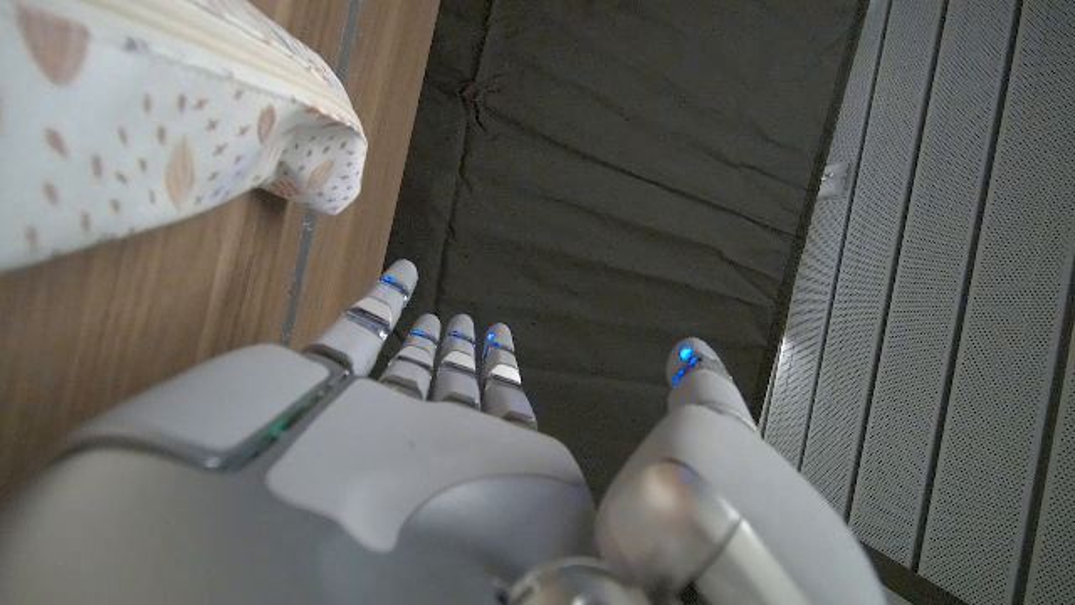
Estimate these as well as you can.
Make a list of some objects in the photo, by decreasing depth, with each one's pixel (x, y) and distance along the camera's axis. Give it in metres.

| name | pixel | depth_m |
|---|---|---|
| perforated metal panel | [790, 397] | 1.535 |
| perforated metal panel | [835, 429] | 1.353 |
| perforated metal panel | [912, 370] | 1.178 |
| black fabric sheet | [607, 184] | 0.708 |

